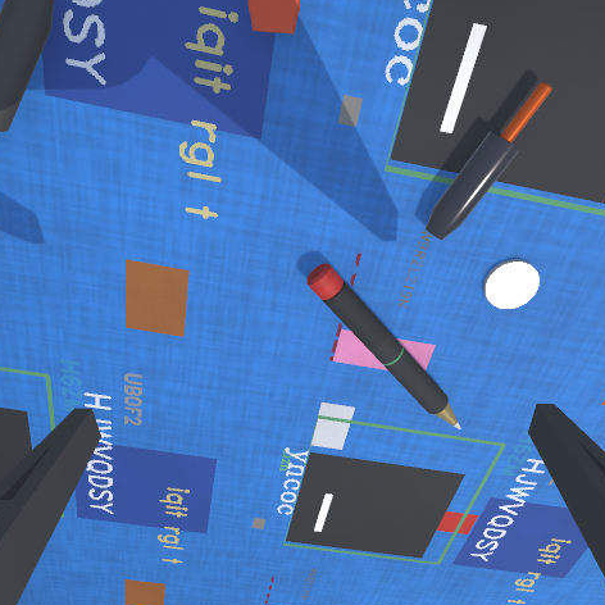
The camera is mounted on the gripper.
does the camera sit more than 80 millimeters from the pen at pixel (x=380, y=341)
yep
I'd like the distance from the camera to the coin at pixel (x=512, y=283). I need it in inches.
6.2
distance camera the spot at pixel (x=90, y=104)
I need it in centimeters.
13.4
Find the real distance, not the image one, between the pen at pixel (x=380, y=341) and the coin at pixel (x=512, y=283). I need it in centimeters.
5.2
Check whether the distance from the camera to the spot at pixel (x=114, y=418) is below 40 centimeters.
yep
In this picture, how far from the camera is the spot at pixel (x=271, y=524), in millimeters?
230
